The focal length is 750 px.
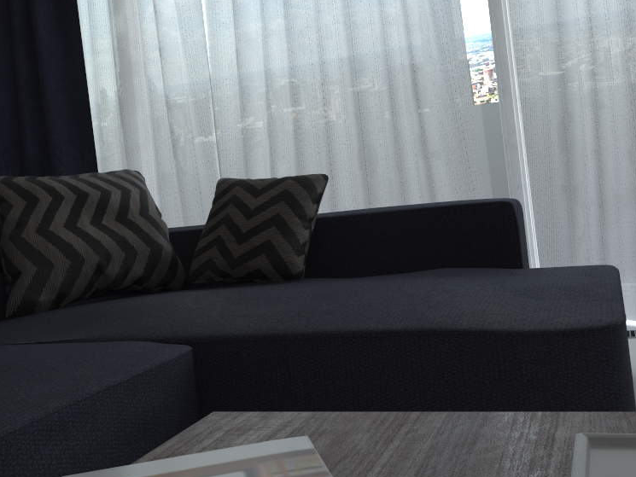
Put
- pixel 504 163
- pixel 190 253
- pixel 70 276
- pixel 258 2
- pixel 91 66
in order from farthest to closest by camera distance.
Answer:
pixel 91 66 > pixel 258 2 > pixel 504 163 > pixel 190 253 > pixel 70 276

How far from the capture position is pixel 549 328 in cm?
139

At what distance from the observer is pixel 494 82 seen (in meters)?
2.91

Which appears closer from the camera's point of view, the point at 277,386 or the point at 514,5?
the point at 277,386

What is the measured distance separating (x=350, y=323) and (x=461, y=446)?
2.89ft

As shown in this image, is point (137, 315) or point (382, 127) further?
point (382, 127)

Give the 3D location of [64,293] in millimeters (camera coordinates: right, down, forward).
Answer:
(-751, 162, 2262)

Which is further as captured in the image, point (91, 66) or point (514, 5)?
point (91, 66)

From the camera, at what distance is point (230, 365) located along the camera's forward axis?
162 centimetres

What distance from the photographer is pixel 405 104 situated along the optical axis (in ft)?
9.73

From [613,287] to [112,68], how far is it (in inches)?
100

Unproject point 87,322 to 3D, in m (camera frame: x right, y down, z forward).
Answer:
(-0.58, 0.21, 1.94)

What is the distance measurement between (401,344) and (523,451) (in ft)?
2.71

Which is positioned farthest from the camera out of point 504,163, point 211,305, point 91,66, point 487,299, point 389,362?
point 91,66

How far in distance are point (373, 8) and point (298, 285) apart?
1.43m

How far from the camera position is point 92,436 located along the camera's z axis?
1.27m

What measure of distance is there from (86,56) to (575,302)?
267 cm

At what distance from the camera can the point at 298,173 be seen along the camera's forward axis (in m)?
3.09

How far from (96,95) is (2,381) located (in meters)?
2.34

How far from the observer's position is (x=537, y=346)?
4.55ft

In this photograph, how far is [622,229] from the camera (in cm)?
268

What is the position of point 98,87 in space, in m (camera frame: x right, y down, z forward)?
(-1.01, -0.69, 3.43)

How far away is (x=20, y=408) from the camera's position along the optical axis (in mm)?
1186
